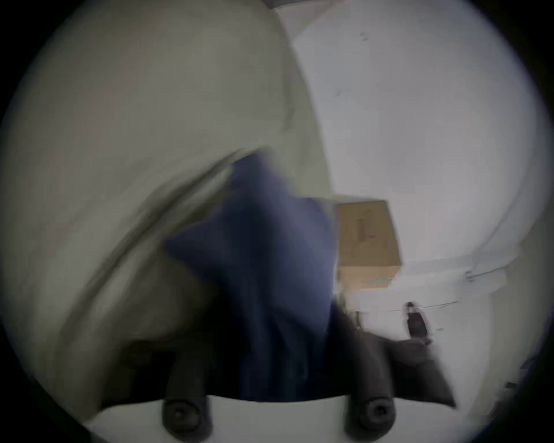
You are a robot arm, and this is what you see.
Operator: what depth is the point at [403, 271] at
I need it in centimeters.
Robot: About 205.0 cm.
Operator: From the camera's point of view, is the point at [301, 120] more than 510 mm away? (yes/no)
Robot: No.
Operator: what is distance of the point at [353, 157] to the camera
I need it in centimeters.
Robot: About 99.4 cm.
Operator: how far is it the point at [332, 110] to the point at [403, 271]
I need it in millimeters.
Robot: About 2574 mm.
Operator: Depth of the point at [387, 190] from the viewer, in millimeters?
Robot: About 1124 mm.
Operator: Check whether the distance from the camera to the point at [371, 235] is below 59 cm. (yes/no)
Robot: No.
